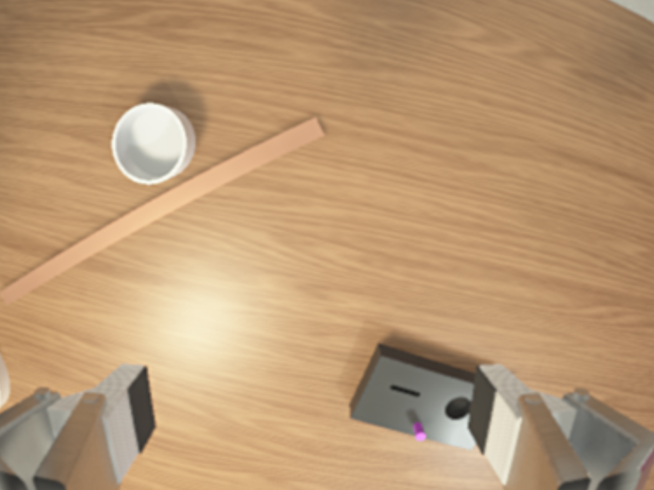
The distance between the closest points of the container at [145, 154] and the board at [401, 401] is 17 cm.
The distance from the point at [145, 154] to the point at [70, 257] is 9 cm.
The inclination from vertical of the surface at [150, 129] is 90 deg.
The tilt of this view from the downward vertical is 14 deg.
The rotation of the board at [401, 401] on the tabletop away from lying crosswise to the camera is 20 deg.
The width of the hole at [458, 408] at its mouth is 2 cm.
